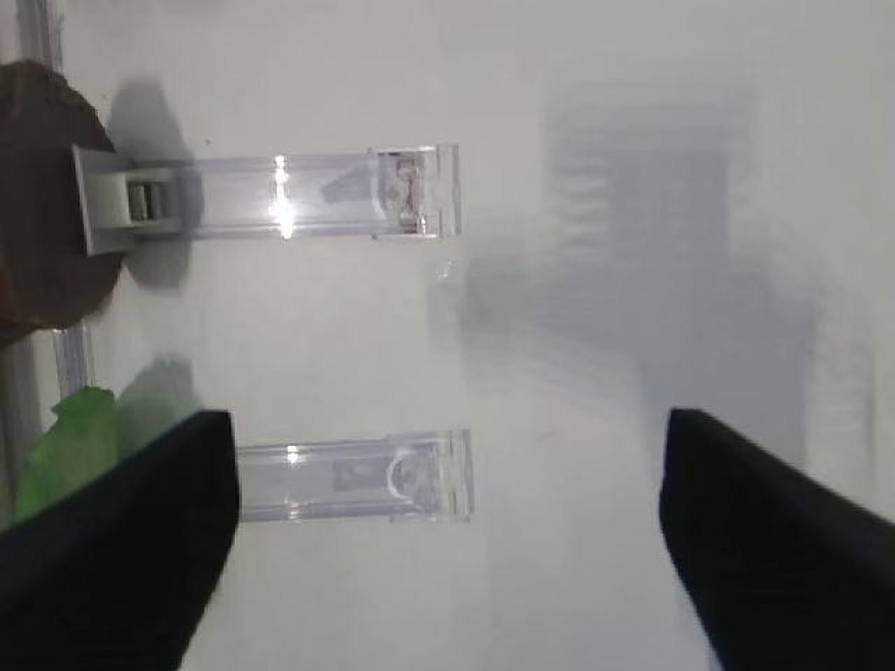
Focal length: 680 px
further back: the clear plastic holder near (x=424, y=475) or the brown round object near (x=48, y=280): clear plastic holder
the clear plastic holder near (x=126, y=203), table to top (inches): 1.8
